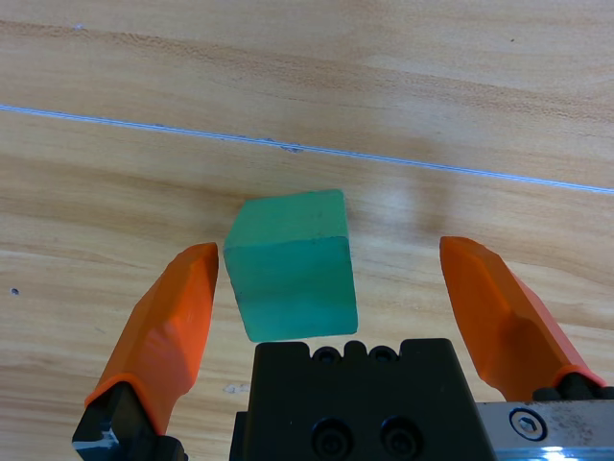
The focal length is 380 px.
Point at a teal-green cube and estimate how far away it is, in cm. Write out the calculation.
Position in the image: (286, 247)
Opposite edges: (230, 274), (350, 260)
Span in pixels = √((350 - 230)² + (274 - 260)²) = 121 px
Real span ≈ 3.9 cm
Depth = focal length × real span / span in pixels = 380 × 3.9 / 121 = 12.2 cm
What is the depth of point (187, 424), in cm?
22.5
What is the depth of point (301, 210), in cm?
13.8
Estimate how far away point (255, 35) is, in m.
0.13
